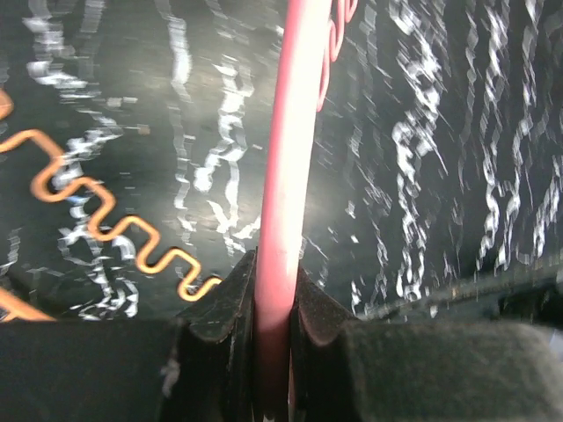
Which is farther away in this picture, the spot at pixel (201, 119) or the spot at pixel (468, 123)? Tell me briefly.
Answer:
The spot at pixel (468, 123).
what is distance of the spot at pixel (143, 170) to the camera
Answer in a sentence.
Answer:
Its depth is about 28.7 cm.
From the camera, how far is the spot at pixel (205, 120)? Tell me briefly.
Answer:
Looks like 29.5 cm.
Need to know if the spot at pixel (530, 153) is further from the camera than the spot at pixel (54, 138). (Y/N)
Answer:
Y.
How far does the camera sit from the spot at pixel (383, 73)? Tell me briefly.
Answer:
Looks like 34.6 cm.
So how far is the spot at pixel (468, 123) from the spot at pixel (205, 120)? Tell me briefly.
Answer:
Looks like 30.7 cm.
